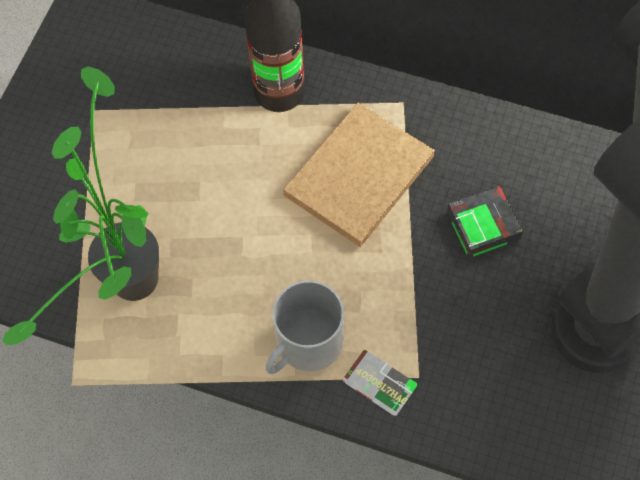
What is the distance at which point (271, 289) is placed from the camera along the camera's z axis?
1509mm

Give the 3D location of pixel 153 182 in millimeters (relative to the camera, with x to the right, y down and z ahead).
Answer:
(-241, -83, 1582)

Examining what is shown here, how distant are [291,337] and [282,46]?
1.291 ft

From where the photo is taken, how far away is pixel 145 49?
1680 mm

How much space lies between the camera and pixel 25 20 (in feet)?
8.148

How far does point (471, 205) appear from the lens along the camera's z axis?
152.7 centimetres

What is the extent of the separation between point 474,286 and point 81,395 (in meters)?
0.938

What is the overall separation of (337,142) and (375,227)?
141 mm

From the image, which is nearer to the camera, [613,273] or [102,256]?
[613,273]

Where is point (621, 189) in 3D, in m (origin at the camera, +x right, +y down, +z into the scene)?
(0.275, -0.046, 0.995)

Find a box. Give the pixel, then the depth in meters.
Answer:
(484, 221), 1.516 meters

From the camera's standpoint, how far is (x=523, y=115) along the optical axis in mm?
1617

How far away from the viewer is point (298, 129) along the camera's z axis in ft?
5.295

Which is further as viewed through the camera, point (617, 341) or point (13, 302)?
point (13, 302)

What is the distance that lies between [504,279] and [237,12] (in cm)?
72.1

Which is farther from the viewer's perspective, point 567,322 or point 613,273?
point 567,322

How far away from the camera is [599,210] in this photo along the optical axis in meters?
1.550

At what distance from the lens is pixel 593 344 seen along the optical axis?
142.6 centimetres

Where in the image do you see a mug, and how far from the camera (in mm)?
[307,324], 1482 mm
